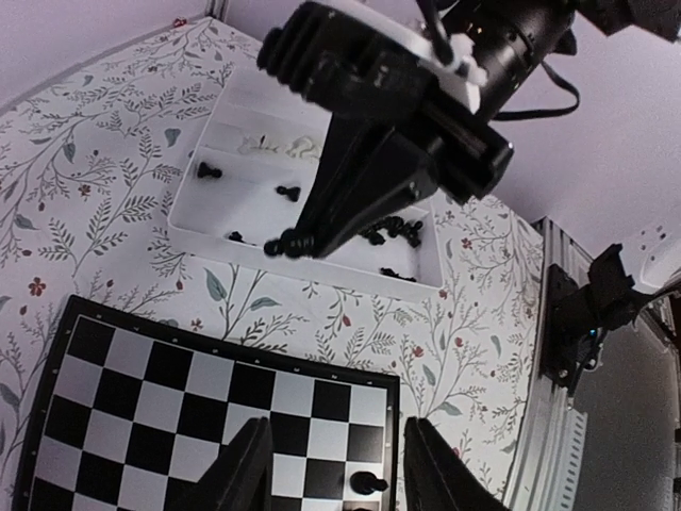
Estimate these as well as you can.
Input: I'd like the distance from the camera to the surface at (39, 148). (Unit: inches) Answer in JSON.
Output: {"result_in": 11.3}
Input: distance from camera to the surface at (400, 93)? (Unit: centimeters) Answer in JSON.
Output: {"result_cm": 10.1}
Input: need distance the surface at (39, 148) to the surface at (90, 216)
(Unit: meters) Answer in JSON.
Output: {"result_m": 0.121}
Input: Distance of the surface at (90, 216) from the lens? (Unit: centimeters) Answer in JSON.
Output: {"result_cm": 28.1}
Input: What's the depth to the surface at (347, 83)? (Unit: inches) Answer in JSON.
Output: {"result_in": 3.2}
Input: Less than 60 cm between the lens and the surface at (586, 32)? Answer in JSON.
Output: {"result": true}
